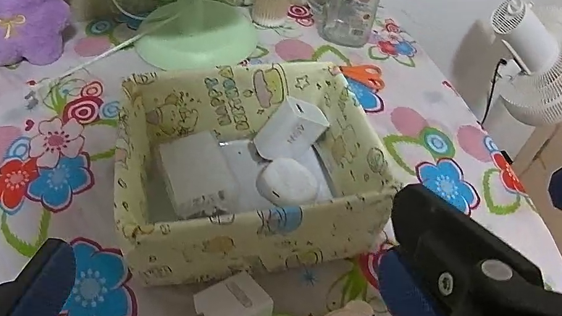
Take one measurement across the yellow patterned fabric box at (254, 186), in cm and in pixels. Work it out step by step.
Real span: about 17.4 cm
Opposite edges: (244, 67), (262, 271)
Span in pixels = sqrt((262 - 244)^2 + (271 - 67)^2) = 205 px
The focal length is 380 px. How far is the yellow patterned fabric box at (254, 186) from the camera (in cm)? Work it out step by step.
Depth = focal length * real span / span in pixels = 380 * 17.4 / 205 = 32.3 cm
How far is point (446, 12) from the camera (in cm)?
69.9
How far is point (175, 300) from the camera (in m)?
0.281
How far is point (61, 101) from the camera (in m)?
0.439
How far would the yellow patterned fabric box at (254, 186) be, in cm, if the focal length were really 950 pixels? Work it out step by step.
Depth = focal length * real span / span in pixels = 950 * 17.4 / 205 = 80.6 cm
